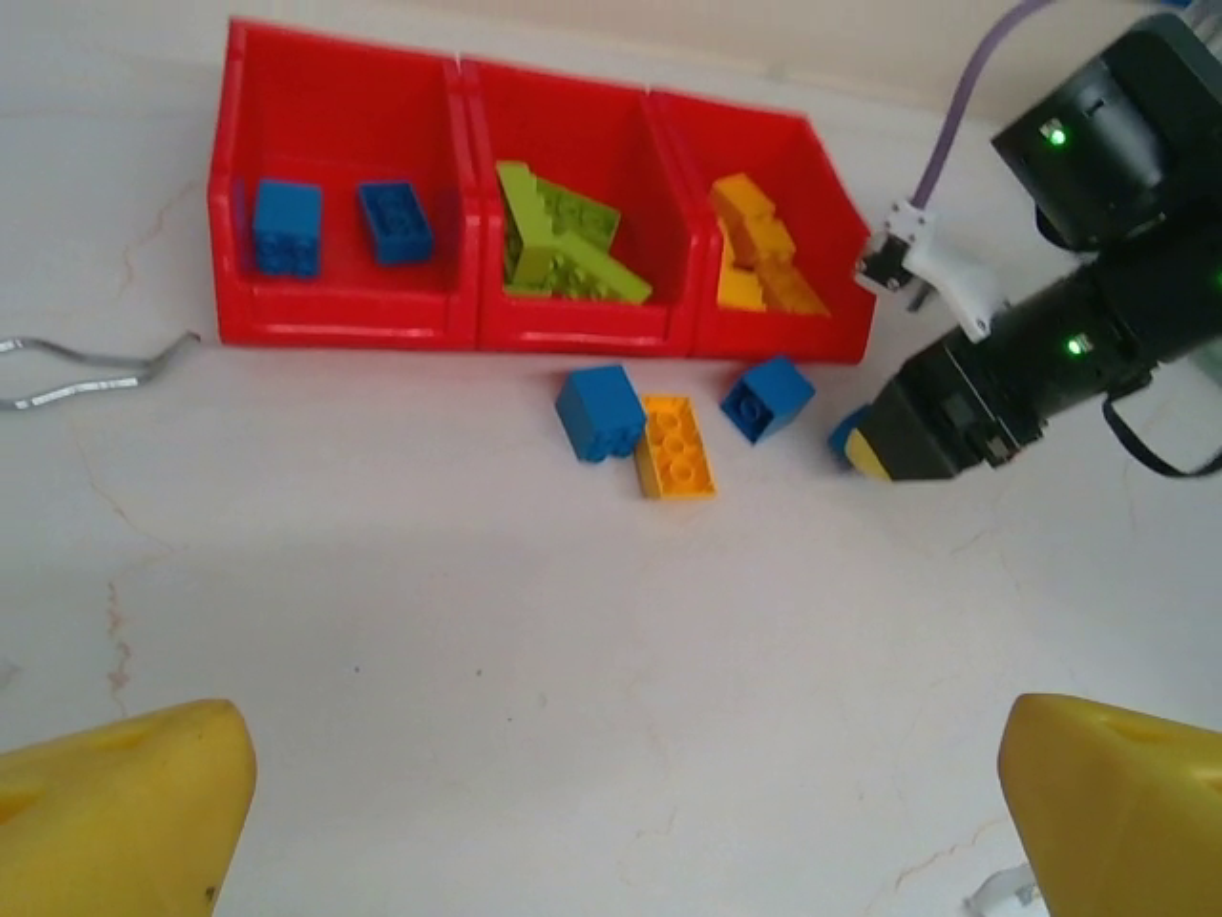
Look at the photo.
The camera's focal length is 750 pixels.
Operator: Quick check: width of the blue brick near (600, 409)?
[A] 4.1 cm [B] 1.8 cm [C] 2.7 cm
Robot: A
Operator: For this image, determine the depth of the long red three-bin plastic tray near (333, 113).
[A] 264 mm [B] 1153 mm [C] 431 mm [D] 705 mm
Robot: C
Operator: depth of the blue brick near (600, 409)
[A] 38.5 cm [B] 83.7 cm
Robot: A
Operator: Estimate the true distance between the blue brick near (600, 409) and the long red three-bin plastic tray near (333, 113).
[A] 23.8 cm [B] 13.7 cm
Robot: A
